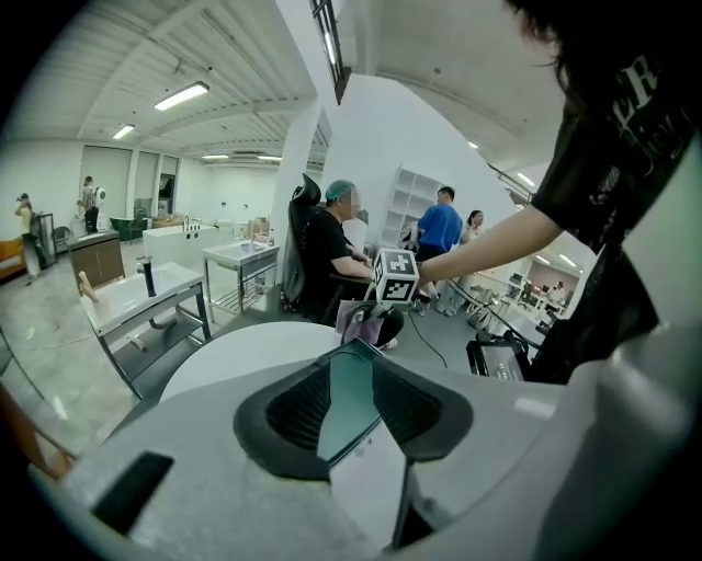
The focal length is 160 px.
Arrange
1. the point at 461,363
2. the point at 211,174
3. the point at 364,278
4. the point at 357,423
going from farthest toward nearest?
the point at 211,174, the point at 461,363, the point at 364,278, the point at 357,423

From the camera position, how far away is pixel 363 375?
26.2 centimetres

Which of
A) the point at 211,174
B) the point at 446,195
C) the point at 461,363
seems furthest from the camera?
the point at 211,174

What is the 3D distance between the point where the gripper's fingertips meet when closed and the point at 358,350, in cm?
22.7

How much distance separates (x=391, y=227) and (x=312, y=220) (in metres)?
1.778

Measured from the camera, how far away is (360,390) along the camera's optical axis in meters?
0.231

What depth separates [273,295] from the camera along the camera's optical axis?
70.81 inches

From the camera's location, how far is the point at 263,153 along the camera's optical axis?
3784mm

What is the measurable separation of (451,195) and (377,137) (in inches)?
59.74

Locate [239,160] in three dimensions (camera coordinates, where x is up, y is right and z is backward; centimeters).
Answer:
(373.4, -363.4, -411.3)

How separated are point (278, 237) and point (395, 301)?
1832 millimetres

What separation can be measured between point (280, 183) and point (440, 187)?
7.384 feet

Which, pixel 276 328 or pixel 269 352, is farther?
pixel 276 328

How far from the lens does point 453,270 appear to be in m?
0.276

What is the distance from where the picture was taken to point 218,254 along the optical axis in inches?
47.49

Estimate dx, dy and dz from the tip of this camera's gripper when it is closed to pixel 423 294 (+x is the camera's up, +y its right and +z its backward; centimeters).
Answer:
(1.1, 15.4, -24.5)

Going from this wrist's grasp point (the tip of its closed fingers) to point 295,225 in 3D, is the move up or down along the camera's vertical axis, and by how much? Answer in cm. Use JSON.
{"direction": "up", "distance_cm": 32.6}

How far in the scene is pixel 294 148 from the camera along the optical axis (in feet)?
5.113

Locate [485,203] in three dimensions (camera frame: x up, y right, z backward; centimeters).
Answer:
(128.8, 237.0, -234.1)

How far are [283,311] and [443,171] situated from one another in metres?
3.085

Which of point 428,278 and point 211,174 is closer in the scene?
point 428,278

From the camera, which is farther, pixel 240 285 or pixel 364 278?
pixel 240 285

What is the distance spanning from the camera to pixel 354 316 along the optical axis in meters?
0.401

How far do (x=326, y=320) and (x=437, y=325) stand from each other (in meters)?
1.774

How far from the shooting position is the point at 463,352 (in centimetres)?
160.6

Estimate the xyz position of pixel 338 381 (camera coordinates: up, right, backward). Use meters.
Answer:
(-0.171, -0.022, -0.239)

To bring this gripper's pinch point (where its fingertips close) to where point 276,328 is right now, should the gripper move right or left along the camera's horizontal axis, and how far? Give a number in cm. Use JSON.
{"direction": "left", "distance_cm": 21.0}
